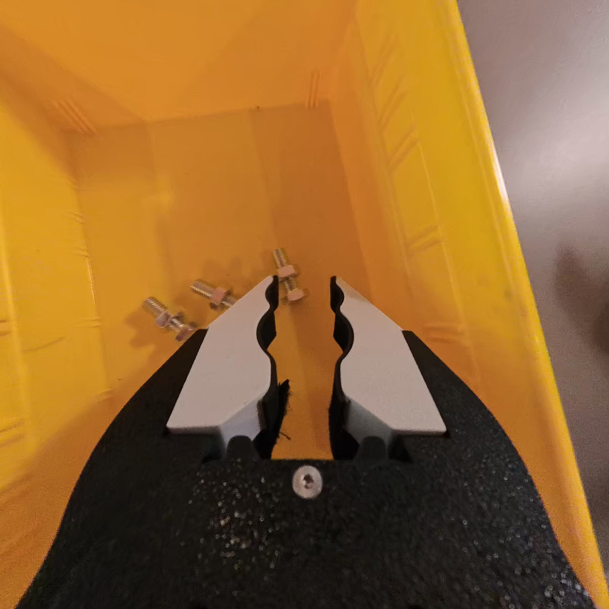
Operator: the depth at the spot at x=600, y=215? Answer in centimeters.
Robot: It's 20.9 centimeters away.
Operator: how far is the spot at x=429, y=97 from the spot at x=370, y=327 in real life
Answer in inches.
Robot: Close to 3.9 inches.
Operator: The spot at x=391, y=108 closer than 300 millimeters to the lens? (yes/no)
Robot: yes
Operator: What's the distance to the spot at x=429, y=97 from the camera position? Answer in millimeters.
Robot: 105 millimeters from the camera.
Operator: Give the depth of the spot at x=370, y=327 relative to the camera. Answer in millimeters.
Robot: It's roughly 96 millimeters from the lens.
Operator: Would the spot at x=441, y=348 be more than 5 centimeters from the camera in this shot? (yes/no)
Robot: yes
